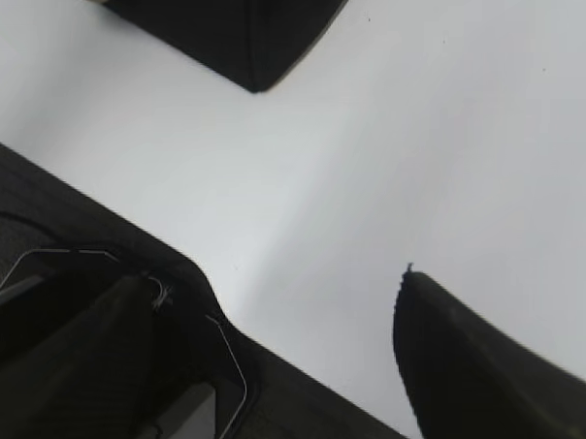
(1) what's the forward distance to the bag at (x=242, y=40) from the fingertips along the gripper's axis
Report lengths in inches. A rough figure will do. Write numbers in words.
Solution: eight inches
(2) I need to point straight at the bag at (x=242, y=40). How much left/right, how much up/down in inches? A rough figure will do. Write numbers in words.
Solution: left: one inch, up: two inches
